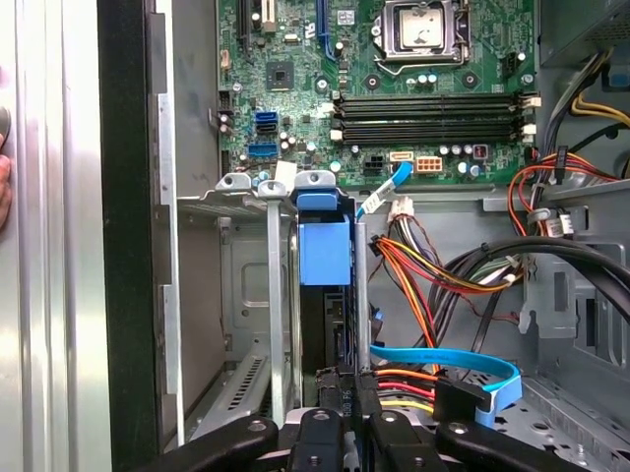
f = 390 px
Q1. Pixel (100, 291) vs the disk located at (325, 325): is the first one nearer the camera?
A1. No.

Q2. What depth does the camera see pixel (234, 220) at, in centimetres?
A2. 32.4 cm.

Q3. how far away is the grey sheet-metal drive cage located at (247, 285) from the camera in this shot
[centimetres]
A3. 32.6 cm.

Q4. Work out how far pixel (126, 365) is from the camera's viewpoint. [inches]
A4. 6.0 in.

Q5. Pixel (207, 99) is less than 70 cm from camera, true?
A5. Yes.

